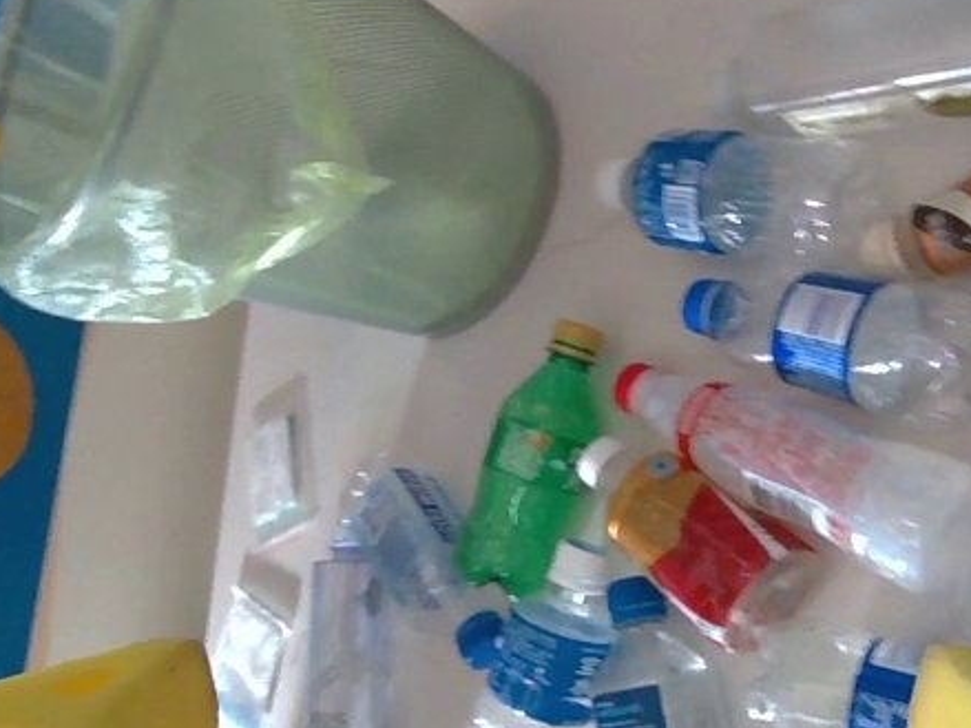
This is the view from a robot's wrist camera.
Input: With image rows numbered from the top starting at zero, is the row number of the green bottle at x=527, y=494 larger than that of the blue label at x=823, y=306?
Output: yes
Input: If this image were rotated 180 degrees, on which side of the green bottle at x=527, y=494 would the blue label at x=823, y=306 be, right or left?
Output: left
Input: From the camera's perspective, is 'to the left of the green bottle at x=527, y=494' a wrong description of where the blue label at x=823, y=306 is?
Output: yes
Input: If the screen darkens row by row starting at the bottom, which of the green bottle at x=527, y=494 or the blue label at x=823, y=306 goes dark first?
Output: the green bottle
